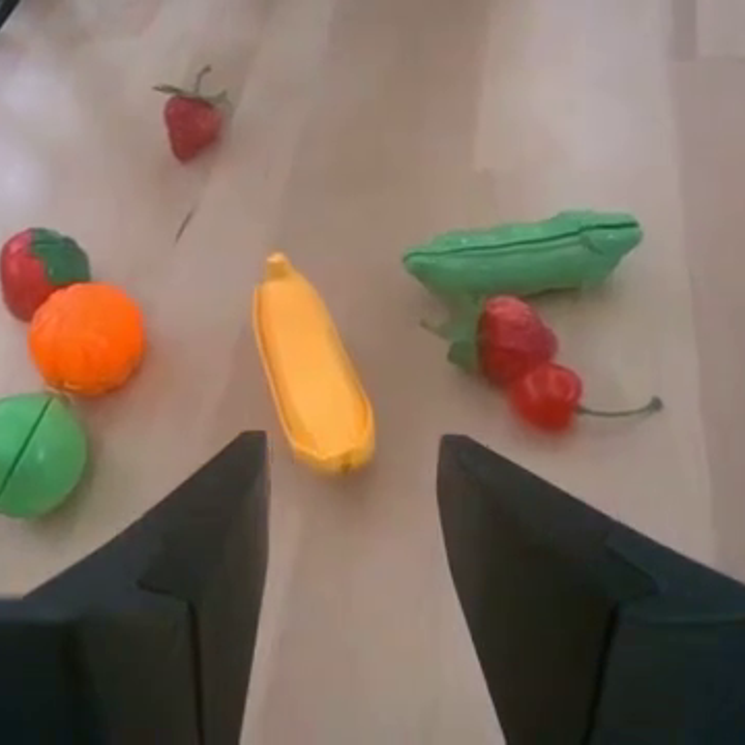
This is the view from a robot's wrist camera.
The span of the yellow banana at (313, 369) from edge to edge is 32 millimeters.
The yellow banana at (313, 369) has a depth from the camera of 258 millimeters.
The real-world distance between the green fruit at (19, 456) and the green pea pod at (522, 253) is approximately 212 millimeters.
